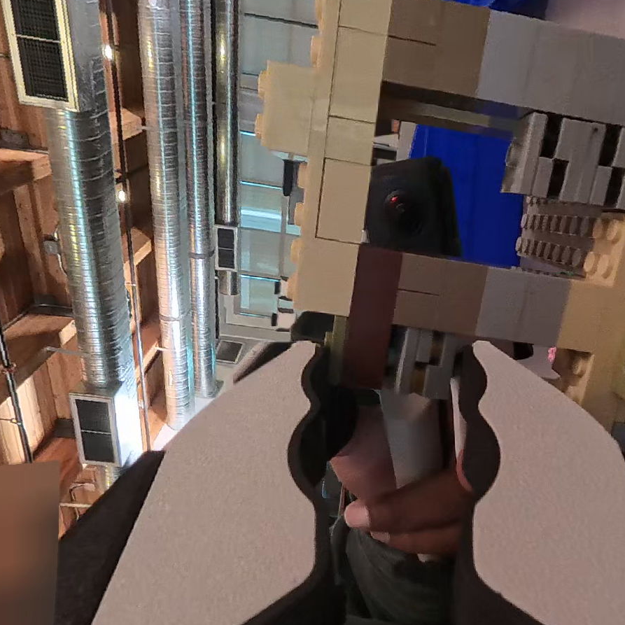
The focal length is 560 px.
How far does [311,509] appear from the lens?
0.261 ft

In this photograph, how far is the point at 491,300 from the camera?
0.429ft

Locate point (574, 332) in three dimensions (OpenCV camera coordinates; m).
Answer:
(0.065, 0.005, 0.130)

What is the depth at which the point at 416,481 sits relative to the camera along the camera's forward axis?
0.741 ft

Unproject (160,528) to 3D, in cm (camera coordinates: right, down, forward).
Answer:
(-2.0, 3.1, 8.0)

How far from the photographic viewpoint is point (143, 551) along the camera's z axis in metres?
0.076

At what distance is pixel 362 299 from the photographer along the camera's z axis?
13.4cm

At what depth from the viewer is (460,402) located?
0.410 feet

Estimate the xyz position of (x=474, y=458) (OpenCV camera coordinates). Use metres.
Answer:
(0.031, 0.028, 0.100)

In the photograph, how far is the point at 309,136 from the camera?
0.437 feet

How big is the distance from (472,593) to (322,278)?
81 mm

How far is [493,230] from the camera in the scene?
53.3cm

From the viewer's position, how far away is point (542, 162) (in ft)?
0.423
